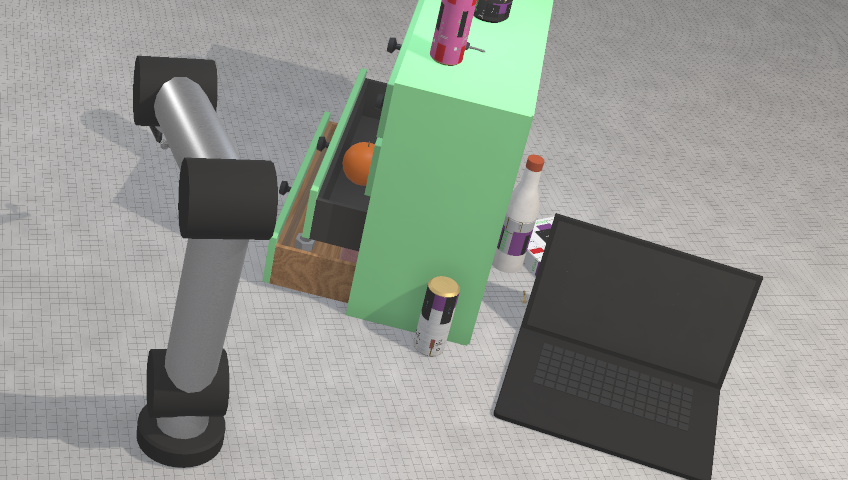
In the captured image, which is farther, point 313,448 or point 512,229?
point 512,229

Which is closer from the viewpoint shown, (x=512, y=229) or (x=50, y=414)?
(x=50, y=414)

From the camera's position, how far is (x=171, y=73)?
185.1 centimetres

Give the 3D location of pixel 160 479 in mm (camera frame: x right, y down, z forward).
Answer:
(-373, 339, 1930)

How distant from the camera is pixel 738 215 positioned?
2.834 meters

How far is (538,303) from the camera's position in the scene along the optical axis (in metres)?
2.337

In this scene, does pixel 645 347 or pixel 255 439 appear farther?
pixel 645 347

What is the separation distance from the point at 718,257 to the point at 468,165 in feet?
2.570

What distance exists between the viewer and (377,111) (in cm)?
260.3

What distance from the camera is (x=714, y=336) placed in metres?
2.296

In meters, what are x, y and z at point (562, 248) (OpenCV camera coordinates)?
(0.233, 0.014, 2.293)

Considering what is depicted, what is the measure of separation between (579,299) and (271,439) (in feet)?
1.970

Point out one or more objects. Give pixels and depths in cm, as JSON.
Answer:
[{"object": "laptop", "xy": [627, 347], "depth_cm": 233.4}, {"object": "can", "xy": [436, 316], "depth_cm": 221.4}]

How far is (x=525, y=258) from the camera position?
253.1 cm

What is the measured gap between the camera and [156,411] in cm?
189.6

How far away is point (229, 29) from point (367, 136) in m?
0.660

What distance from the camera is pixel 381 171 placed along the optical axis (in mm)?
2143

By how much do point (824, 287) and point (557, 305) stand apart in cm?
65.5
